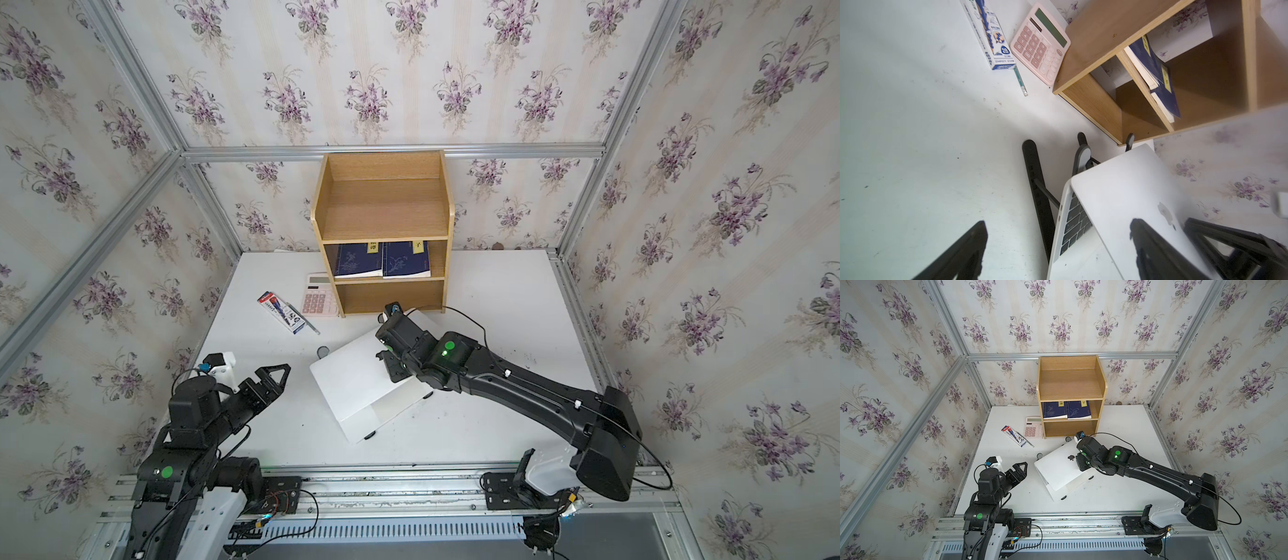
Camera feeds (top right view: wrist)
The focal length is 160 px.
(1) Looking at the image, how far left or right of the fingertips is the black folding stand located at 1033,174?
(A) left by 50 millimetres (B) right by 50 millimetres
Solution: (A) left by 50 millimetres
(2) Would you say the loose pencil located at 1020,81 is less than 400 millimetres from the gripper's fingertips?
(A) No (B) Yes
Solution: (B) Yes
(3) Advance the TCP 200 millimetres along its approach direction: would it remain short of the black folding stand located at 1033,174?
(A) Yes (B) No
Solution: (B) No
